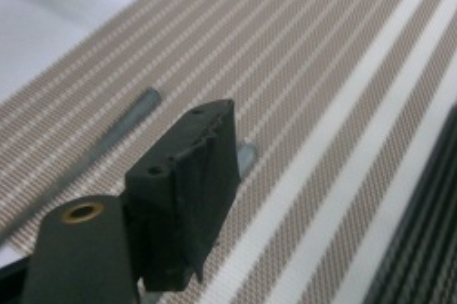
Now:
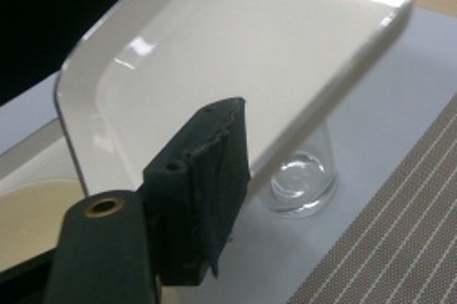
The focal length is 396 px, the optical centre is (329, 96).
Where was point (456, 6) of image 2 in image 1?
out of view
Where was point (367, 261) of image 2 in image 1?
[172, 5]
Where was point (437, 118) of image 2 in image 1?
out of view
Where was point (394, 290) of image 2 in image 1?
[197, 22]
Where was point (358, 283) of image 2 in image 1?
[161, 20]
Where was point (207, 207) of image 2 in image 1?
on the gripper
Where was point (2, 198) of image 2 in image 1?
out of view
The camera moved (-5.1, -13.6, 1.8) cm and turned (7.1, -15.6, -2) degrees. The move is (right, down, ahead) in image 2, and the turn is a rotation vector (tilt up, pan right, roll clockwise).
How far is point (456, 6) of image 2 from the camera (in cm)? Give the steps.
In image 1: out of view, so can't triangulate
Estimated depth ≈ 46.1 cm
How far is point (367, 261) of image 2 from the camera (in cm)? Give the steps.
In image 1: (172, 5)
Lens distortion: small
With the camera's turn undone = (172, 5) rotated by (-7.1, 15.6, 2) degrees = (291, 57)
Shift in y = 57 − 261 = -204 px
Pixels from centre = 57 − 96 = -39 px
Depth = (focal length × move down − pixels from centre × move ahead) ÷ shift = (396 × (-13.6) − (-39) × 1.8) ÷ (-204) = (-5385.6 − (-70.2)) ÷ (-204) = -5315.4 ÷ (-204) = 26.1 cm
